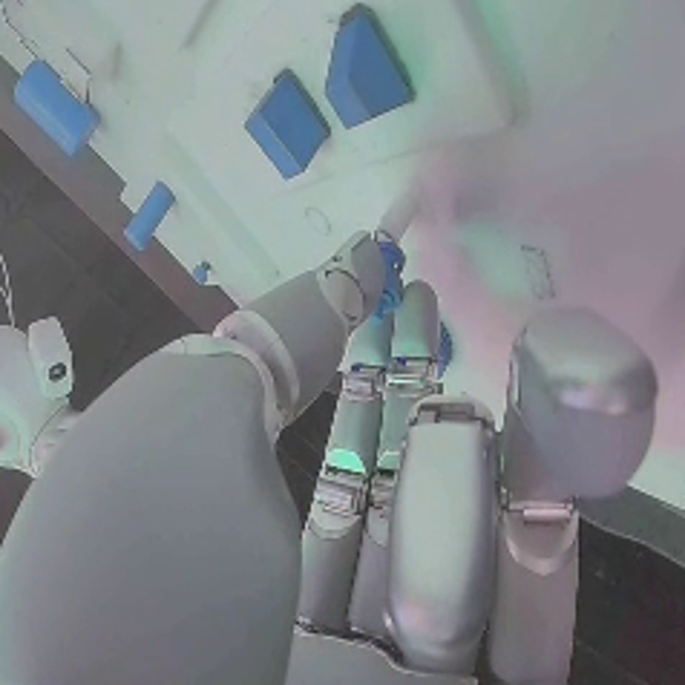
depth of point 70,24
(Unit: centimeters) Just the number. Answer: 14.0
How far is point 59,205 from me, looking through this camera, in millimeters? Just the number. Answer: 964
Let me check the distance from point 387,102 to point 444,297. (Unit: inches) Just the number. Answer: 3.3
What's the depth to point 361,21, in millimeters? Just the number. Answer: 86
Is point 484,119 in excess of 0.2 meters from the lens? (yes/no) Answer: No
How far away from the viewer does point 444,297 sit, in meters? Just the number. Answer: 0.164
